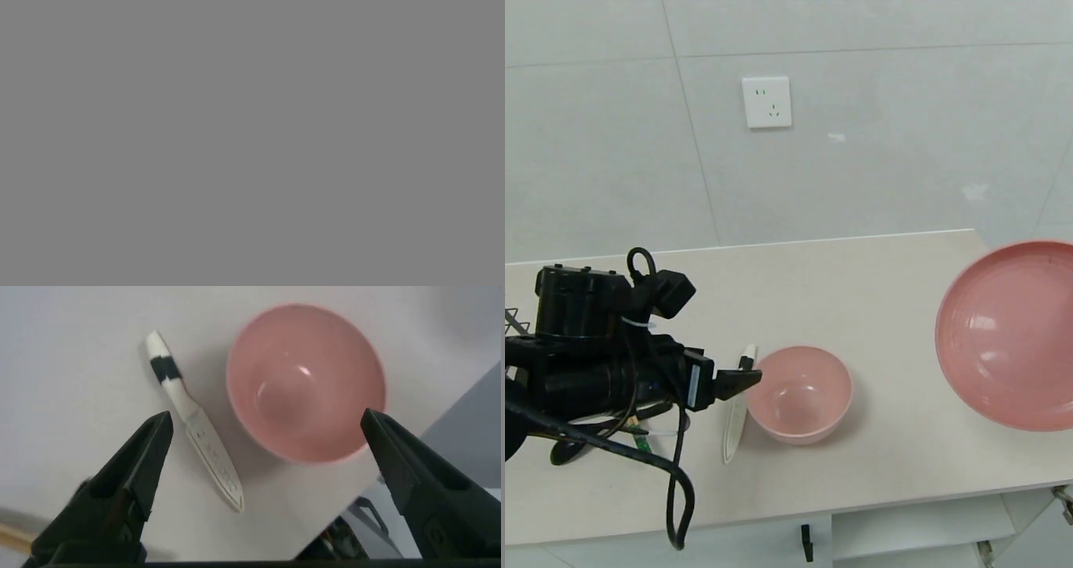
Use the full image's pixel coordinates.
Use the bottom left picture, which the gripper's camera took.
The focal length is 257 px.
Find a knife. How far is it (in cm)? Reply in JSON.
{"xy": [196, 427], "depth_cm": 26.0}
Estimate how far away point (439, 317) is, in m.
0.39
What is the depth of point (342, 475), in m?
0.29
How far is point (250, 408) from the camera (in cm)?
26.1
